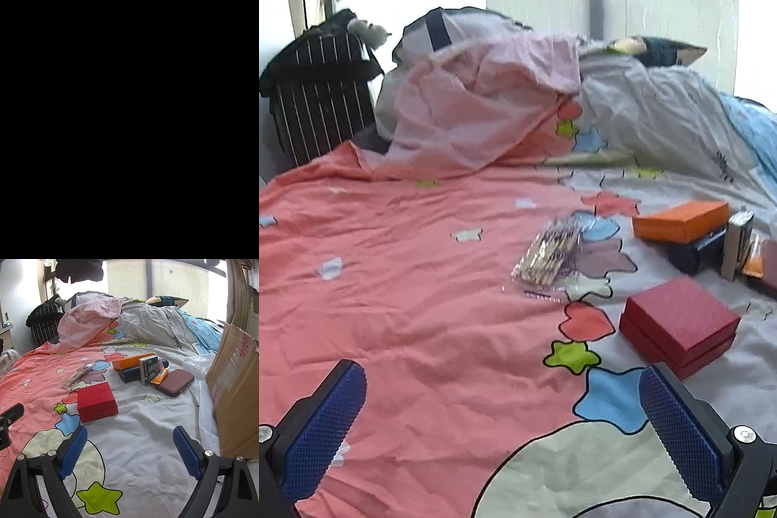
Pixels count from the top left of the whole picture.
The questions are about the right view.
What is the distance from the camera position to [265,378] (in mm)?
206

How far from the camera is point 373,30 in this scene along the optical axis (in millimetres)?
741

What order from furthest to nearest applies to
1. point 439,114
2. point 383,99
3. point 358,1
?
1. point 358,1
2. point 383,99
3. point 439,114

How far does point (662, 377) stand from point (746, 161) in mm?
646

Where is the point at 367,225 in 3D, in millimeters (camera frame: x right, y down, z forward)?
(-188, -43, 388)

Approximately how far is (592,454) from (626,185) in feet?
1.262

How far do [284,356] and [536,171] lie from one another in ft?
1.399

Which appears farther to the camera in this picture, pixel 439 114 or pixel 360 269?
pixel 439 114

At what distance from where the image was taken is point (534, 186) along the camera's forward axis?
18.19 inches

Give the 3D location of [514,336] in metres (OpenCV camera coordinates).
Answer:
(-0.003, 0.058, 0.243)

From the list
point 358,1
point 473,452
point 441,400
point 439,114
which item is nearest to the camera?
point 473,452

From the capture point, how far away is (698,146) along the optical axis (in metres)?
0.497

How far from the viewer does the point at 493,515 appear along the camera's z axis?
14.4cm

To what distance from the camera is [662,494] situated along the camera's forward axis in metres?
0.145

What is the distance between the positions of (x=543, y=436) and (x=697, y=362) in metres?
0.116

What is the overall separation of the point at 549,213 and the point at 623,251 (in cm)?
10.5

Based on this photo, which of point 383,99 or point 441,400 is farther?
point 383,99

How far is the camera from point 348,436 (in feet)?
0.577

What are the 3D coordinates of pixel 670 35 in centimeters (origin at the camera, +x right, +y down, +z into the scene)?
(66.3, -96.4, 108.6)

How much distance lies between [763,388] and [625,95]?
20.47 inches

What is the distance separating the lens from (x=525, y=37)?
1.706ft

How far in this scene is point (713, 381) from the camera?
0.206 m

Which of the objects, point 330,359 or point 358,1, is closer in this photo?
point 330,359
